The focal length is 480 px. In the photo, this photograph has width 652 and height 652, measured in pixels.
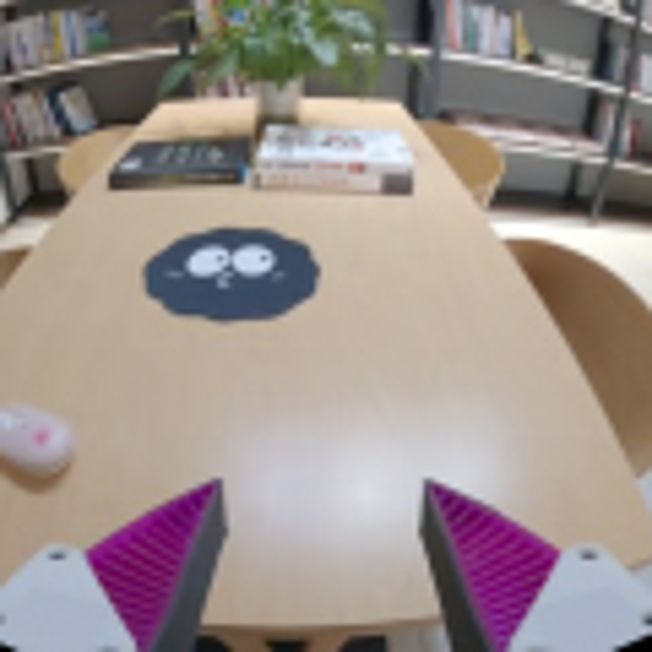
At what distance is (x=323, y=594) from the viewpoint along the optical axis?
294mm

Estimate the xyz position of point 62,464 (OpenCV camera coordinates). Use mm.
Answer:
(-218, 118, 341)

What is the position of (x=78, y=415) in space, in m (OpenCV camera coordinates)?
(-0.229, 0.086, 0.396)

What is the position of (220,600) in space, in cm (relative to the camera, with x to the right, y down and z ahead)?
(-7.2, 19.2, 28.4)

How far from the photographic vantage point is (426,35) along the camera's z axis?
76.71 inches

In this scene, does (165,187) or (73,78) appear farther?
(73,78)

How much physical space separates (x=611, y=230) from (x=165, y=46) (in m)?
2.65

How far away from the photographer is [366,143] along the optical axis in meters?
0.82

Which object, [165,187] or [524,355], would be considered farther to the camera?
[165,187]

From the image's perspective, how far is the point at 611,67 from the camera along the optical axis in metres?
1.95

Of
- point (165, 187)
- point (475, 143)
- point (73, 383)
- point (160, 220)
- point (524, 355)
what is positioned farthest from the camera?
point (475, 143)

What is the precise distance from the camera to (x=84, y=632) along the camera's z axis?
0.224 feet

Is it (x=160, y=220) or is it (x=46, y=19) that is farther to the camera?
(x=46, y=19)

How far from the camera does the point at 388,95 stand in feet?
7.37

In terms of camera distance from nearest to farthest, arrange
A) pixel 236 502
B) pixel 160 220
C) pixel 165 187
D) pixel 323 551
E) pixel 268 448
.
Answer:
pixel 323 551
pixel 236 502
pixel 268 448
pixel 160 220
pixel 165 187

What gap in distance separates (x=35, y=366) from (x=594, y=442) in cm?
57.4

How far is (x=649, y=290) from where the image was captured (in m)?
1.99

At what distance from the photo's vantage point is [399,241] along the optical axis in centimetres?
65.9

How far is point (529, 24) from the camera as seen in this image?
76.87 inches

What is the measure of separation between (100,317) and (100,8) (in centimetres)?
223.6

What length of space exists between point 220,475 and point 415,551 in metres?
0.17

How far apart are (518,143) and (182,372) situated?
7.371 feet

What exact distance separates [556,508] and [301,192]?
2.007ft
